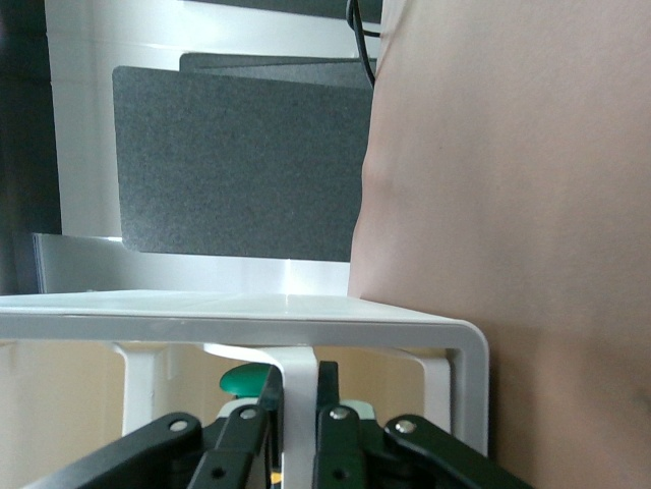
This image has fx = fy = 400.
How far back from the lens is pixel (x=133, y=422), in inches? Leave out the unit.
6.5
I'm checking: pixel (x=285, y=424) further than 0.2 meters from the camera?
No.
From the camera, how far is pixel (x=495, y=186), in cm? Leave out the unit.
19.3
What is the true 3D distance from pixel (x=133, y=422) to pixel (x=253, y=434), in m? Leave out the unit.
0.089
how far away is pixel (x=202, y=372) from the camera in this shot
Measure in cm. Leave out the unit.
21.4
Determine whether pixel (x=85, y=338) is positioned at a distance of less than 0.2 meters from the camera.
Yes.
